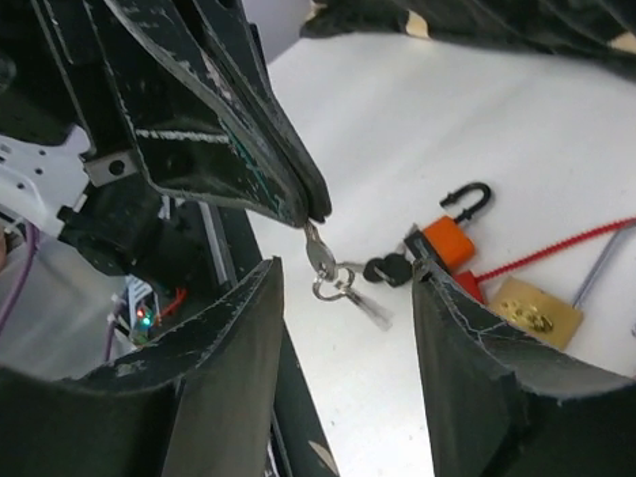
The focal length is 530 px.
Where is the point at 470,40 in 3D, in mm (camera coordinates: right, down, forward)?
(154, -200, 514)

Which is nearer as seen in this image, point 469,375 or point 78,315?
point 469,375

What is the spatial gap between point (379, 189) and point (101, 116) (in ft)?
1.08

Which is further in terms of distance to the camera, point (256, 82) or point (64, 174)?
point (64, 174)

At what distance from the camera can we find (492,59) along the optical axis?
0.50m

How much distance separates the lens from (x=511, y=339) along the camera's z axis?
0.09 metres

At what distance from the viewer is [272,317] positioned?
0.12m

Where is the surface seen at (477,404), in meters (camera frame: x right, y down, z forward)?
(0.022, 0.023, 0.072)

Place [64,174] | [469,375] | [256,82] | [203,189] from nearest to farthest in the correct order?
[469,375], [256,82], [203,189], [64,174]

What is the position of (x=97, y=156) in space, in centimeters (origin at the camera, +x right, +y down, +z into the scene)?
(-8.3, -3.1, 20.4)

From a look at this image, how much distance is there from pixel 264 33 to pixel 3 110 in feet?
1.72

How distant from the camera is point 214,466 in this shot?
2.87 inches

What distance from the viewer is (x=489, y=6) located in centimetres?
42.9

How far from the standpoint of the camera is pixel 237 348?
0.09 meters

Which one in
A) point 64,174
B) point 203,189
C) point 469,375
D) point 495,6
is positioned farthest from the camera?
point 64,174

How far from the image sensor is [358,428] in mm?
391

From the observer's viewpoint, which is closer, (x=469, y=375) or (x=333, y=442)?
(x=469, y=375)

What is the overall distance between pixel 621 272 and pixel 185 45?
0.31m

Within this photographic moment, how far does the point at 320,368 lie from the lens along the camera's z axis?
43.5cm

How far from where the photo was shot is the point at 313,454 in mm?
404

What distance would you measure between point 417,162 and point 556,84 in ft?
0.46

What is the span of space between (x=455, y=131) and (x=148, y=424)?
471mm

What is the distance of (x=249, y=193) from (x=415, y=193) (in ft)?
1.05
